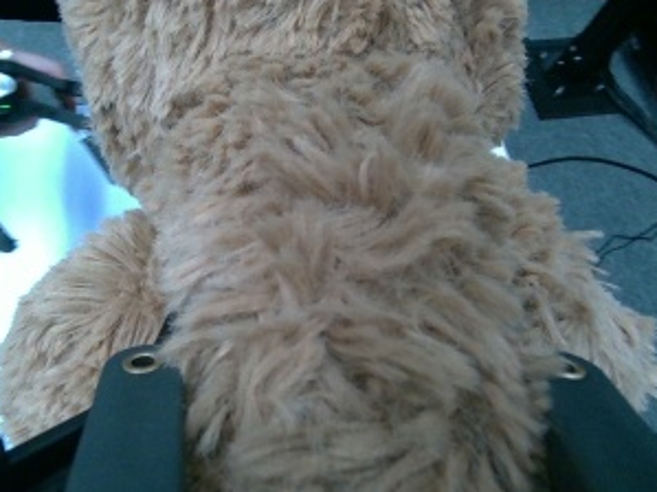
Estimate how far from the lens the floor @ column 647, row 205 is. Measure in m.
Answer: 1.459 m
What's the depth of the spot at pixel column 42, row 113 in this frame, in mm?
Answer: 311 mm
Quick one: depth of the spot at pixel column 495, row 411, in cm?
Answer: 6.6 cm
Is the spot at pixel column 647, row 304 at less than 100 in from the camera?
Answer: yep
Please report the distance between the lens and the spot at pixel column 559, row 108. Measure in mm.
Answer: 1530 mm
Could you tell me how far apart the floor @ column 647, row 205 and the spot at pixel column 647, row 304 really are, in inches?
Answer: 11.9 in
